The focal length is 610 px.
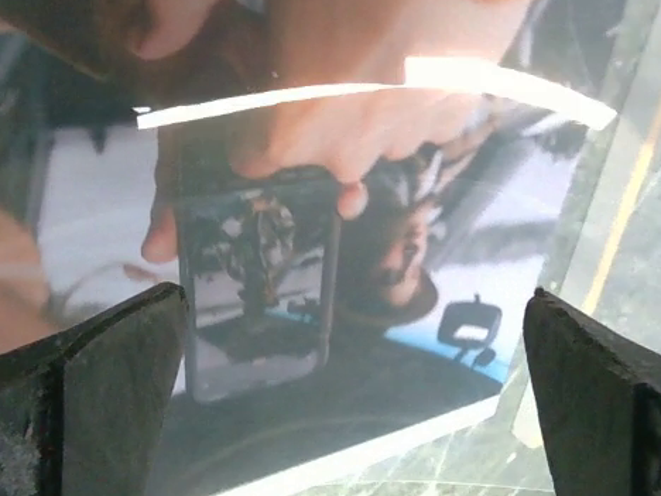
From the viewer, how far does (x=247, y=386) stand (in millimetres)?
283

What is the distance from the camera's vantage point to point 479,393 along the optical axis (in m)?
0.39

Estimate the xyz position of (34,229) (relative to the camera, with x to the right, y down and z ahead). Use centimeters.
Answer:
(-9.4, -0.6, 20.2)

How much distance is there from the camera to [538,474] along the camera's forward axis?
1.708 feet

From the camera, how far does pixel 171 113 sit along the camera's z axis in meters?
0.21

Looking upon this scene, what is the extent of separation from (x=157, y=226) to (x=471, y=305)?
19.3 centimetres

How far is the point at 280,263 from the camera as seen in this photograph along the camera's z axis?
0.26 metres

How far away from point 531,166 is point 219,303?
0.18m

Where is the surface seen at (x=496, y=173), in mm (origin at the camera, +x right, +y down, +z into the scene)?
(86, -39, 309)

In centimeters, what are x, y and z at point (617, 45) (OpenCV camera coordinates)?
(15.8, -11.1, 31.9)

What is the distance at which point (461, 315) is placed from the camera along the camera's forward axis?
0.35 meters

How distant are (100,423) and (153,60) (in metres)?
0.13

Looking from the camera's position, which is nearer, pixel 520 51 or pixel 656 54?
pixel 520 51

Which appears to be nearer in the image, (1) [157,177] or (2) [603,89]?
(1) [157,177]

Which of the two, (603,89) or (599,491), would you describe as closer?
(599,491)

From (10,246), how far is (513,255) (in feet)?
0.83

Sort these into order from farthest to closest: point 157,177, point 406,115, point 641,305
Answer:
point 641,305, point 406,115, point 157,177

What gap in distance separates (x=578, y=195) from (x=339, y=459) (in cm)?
21.2

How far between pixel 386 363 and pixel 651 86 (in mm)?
236

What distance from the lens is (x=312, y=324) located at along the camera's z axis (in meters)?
0.29

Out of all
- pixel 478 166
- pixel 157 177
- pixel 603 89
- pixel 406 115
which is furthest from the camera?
pixel 603 89

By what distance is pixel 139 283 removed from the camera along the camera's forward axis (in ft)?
0.76

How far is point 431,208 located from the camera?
29.6cm
